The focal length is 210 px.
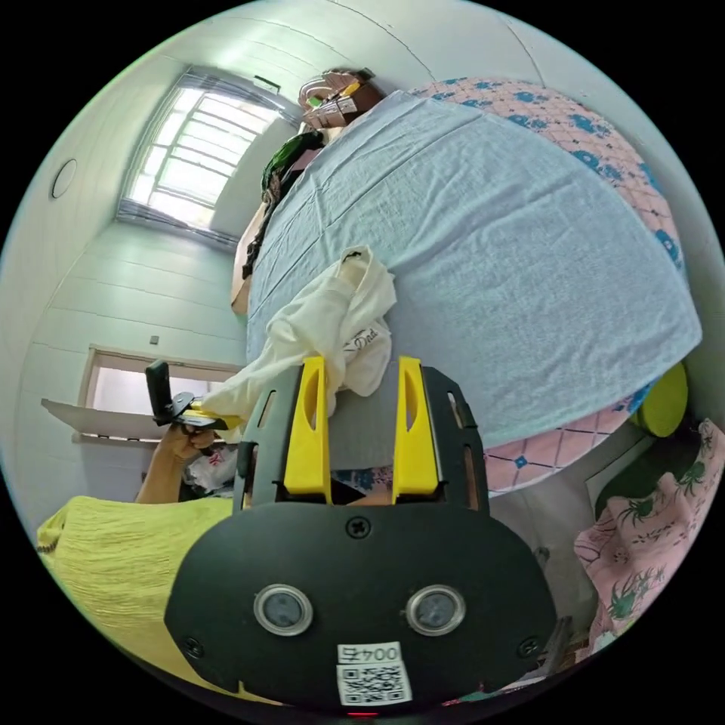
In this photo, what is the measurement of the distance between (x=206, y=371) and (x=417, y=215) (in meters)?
2.94

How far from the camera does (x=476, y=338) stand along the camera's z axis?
276 mm

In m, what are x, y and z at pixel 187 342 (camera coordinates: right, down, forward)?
(-2.279, -0.339, 2.223)

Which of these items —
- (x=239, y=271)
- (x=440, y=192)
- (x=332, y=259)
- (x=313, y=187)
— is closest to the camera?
(x=440, y=192)

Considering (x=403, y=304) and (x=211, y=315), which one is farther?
(x=211, y=315)

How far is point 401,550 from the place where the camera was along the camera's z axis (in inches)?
1.57

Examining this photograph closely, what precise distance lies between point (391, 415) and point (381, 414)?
0.074ft

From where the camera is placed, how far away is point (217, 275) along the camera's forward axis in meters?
2.96

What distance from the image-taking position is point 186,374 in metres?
2.20

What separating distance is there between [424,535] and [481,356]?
280 millimetres

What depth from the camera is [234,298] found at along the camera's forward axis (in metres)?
2.36

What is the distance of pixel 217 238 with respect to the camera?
3034mm

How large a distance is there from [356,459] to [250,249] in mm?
2650

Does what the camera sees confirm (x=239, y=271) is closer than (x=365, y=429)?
No

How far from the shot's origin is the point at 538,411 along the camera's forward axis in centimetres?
20.8

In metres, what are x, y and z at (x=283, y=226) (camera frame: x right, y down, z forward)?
(-0.368, -0.679, 0.840)

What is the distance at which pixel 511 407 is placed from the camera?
23.3 centimetres

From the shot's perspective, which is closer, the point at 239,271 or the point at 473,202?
the point at 473,202

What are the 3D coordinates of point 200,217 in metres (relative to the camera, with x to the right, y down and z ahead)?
(-3.052, -2.877, 2.690)

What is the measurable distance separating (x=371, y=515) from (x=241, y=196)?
4379 millimetres

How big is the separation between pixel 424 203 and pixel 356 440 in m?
0.52

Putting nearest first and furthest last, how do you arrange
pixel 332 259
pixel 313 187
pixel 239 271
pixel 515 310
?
pixel 515 310, pixel 332 259, pixel 313 187, pixel 239 271

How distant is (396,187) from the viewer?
407 mm
